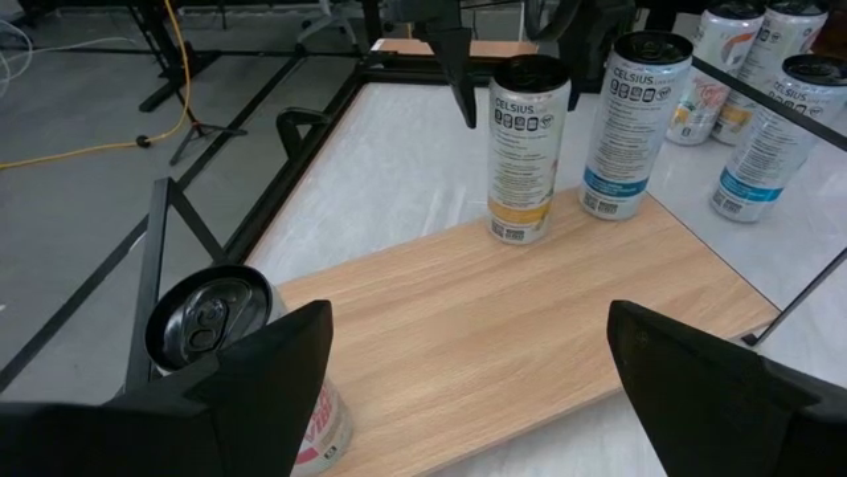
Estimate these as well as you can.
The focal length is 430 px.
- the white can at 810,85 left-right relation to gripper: right
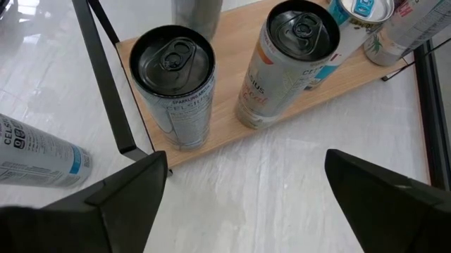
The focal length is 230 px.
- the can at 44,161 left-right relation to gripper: left
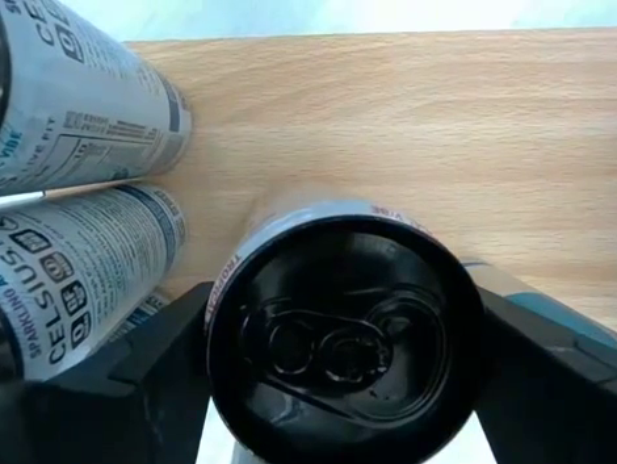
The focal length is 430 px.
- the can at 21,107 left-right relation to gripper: left
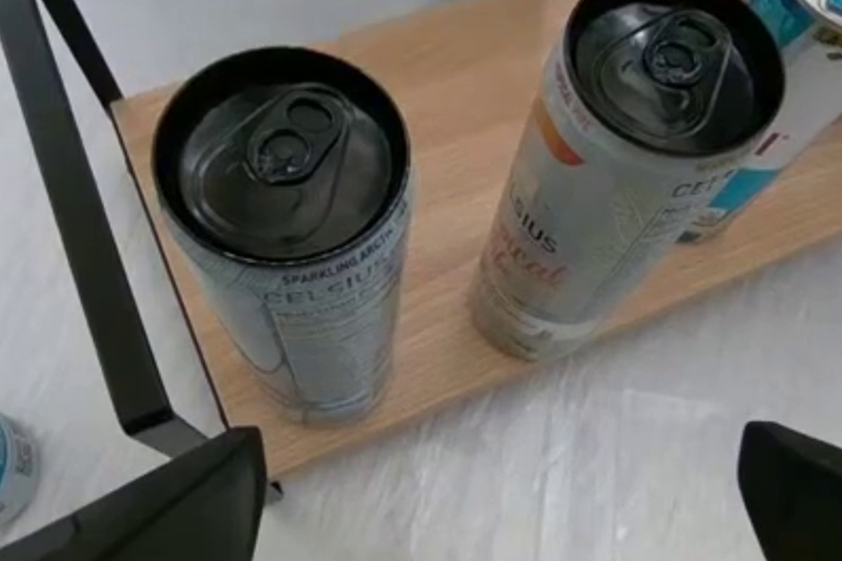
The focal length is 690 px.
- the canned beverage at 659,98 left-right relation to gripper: right
